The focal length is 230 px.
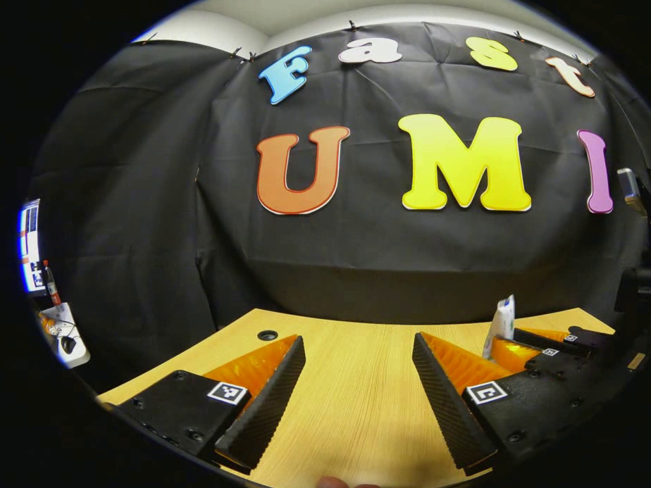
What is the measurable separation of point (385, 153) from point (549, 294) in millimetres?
614

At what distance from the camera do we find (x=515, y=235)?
0.38 metres

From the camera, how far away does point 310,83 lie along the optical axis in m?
0.57

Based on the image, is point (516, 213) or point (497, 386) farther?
point (516, 213)

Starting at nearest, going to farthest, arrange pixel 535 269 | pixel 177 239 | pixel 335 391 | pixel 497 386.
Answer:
1. pixel 497 386
2. pixel 335 391
3. pixel 535 269
4. pixel 177 239

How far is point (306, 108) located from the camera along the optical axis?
57.5cm

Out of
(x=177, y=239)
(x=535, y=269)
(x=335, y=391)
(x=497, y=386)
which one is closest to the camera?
(x=497, y=386)

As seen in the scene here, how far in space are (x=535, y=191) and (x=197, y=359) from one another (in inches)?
34.40

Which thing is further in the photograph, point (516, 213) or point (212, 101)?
point (212, 101)

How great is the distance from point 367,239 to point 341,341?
26.8 cm

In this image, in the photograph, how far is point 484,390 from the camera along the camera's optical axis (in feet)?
0.18

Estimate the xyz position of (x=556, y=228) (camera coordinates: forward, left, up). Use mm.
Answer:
(334, -562, 47)

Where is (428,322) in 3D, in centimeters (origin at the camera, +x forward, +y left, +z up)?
(47.7, -24.5, -22.2)

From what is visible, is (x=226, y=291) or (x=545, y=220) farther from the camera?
(x=226, y=291)

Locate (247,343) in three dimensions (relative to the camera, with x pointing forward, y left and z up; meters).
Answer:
(0.440, 0.184, -0.249)

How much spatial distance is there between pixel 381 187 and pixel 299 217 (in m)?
0.22

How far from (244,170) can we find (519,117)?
0.81 metres

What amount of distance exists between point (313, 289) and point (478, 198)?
0.47 meters

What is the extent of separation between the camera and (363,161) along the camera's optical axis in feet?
1.69

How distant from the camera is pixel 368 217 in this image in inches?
20.01

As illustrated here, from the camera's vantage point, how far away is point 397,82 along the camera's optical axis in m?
0.47

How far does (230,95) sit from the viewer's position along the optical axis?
2.021 ft

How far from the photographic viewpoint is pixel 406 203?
477mm
